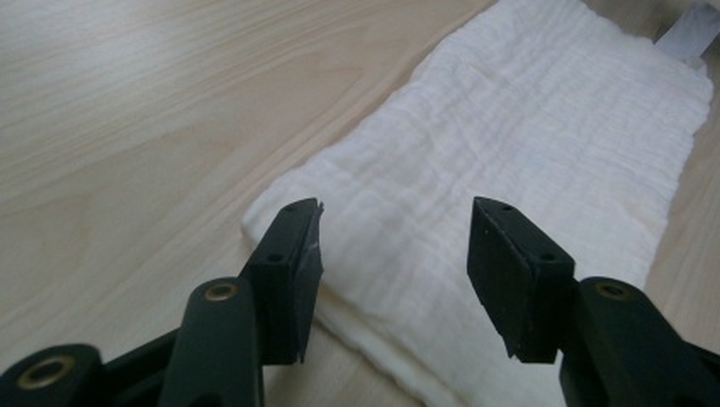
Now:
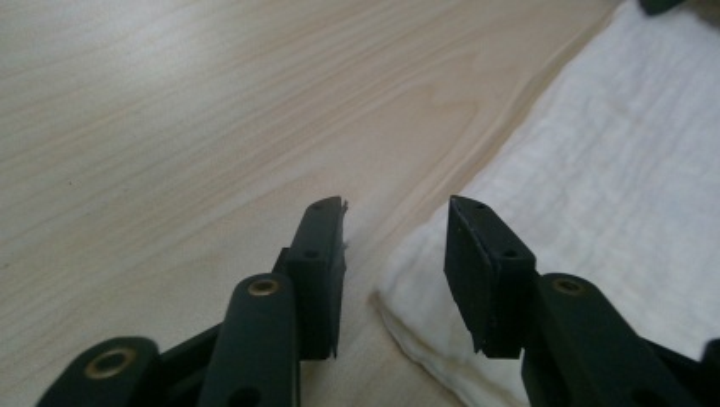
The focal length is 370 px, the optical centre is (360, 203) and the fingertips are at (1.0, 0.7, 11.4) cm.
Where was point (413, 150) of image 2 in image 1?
[294, 107]
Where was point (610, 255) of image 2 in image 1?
[465, 194]
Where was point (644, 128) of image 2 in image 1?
[511, 90]
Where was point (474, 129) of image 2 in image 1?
[355, 90]
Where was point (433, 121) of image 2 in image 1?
[318, 83]
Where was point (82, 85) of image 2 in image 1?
out of view
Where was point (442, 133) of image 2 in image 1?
[324, 93]
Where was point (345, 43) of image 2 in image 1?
[241, 15]
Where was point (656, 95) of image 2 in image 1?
[527, 64]
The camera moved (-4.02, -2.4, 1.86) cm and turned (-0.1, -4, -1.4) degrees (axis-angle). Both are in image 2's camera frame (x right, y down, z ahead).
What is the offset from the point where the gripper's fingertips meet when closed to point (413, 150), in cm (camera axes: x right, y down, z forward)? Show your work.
In image 1: (294, 107)
Lens distortion: small
With the camera's turn undone = (294, 107) rotated by (0.1, 4, 1.4) degrees = (323, 106)
Shift in x = 323 − 413 = -90 px
Pixels from centre = 323 − 360 = -37 px
Depth = (focal length × move right − pixels from centre × move ahead) / shift = (370 × (-4.02) − (-37) × 1.86) / (-90) = (-1487.4 − (-68.82)) / (-90) = -1418.58 / (-90) = 15.8 cm
Right of the camera = (x − centre x) × depth / focal length = (413 − 360) × 15.8 / 370 = 2.3 cm
Down from the camera = (y − centre y) × depth / focal length = (150 − 203) × 15.8 / 370 = -2.3 cm
From the fingertips = (right, down, depth) − fingertips = (2.3, -2.3, 15.8) − (1.0, 0.7, 11.4) = (1.3, -3.0, 4.4) cm
Between the fingers? no
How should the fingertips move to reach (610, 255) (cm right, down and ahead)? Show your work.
In image 1: (465, 194)
Lens distortion: small
With the camera's turn undone = (465, 194) rotated by (0.1, 4, 1.4) degrees = (494, 196)
Shift in x = 494 − 610 = -116 px
Pixels from centre = 494 − 360 = 134 px
Depth = (focal length × move right − pixels from centre × move ahead) / shift = (370 × (-4.02) − 134 × 1.86) / (-116) = (-1487.4 − 249.24) / (-116) = -1736.64 / (-116) = 15.0 cm
Right of the camera ≈ 10.3 cm
Down from the camera ≈ 2.1 cm
From the fingertips = (right, down, depth) − fingertips = (10.3, 2.1, 15.0) − (1.0, 0.7, 11.4) = (9.3, 1.4, 3.6) cm
Between the fingers? no
